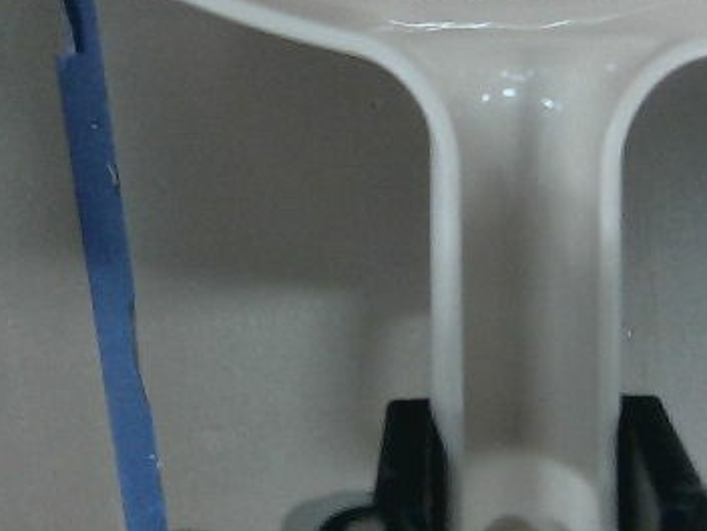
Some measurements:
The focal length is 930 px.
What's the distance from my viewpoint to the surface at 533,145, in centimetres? 15.0 centimetres
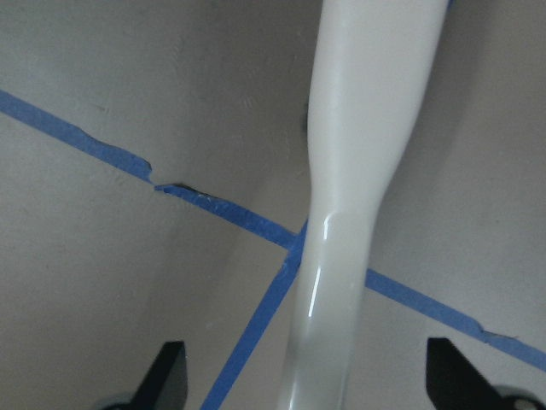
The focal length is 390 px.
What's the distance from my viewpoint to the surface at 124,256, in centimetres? 20.7 centimetres
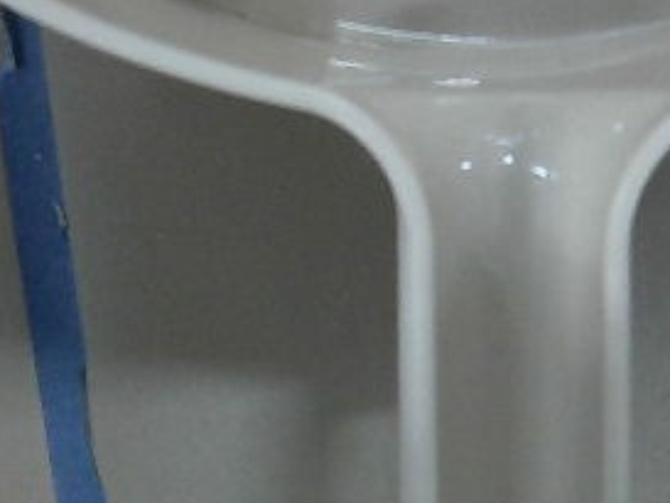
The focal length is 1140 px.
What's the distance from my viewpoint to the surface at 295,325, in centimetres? 22.6 centimetres
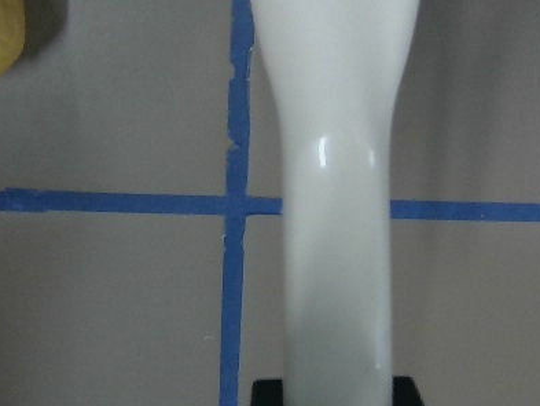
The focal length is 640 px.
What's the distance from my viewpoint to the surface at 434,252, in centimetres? 31.7 centimetres
